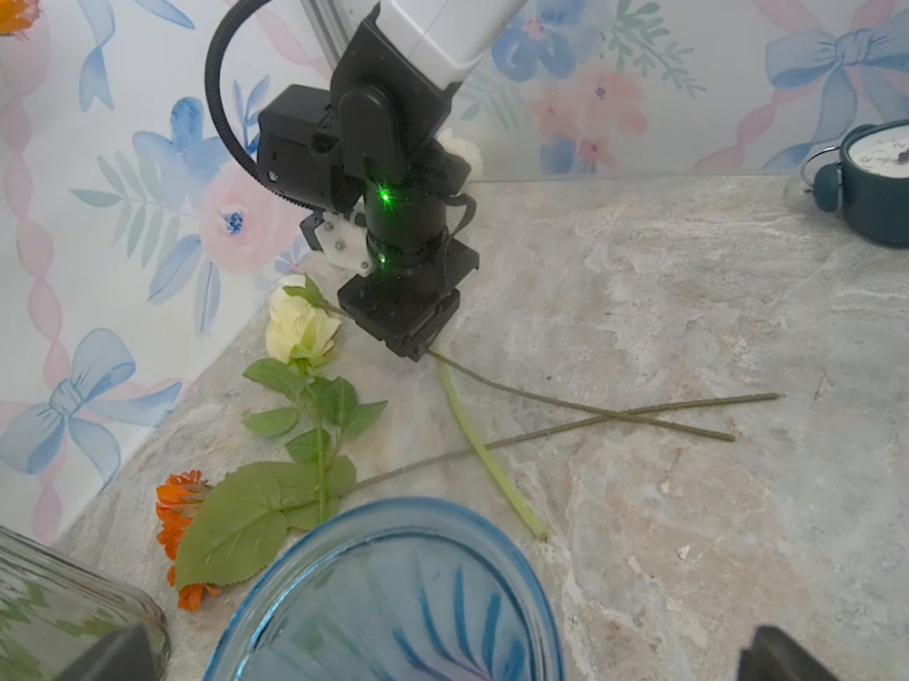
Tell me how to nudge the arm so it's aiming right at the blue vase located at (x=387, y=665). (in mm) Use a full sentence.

Getting the TCP in line with the blue vase located at (x=387, y=665) takes 18 mm to the left and 93 mm down.

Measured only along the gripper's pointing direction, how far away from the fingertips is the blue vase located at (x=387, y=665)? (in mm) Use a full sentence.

The forward distance from the fingertips along the gripper's axis to the blue vase located at (x=387, y=665) is 62 mm.

